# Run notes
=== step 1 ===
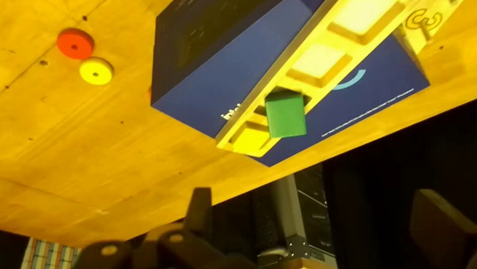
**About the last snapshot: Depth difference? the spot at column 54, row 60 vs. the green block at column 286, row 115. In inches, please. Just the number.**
5.2

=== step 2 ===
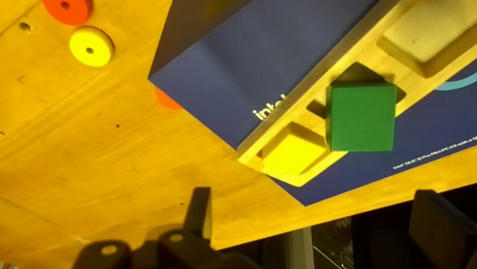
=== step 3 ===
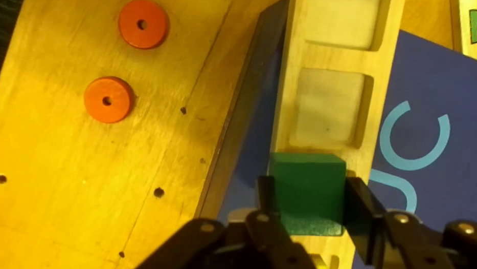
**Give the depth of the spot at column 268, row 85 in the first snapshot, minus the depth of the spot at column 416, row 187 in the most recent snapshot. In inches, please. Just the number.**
3.4

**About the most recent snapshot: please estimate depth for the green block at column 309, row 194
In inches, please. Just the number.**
6.4

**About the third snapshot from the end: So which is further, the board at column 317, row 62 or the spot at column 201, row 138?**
spot at column 201, row 138

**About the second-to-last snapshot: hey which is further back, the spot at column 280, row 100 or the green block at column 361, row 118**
spot at column 280, row 100

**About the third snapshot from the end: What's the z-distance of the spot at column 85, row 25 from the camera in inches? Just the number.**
16.2

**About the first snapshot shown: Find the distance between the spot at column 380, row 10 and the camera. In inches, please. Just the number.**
9.9

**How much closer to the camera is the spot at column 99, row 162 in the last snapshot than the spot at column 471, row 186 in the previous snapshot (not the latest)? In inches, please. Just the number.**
8.1

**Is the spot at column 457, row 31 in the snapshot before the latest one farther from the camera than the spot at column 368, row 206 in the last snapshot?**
yep

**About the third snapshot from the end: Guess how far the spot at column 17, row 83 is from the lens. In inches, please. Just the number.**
18.6

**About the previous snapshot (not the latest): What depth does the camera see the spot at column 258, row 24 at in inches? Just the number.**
7.4

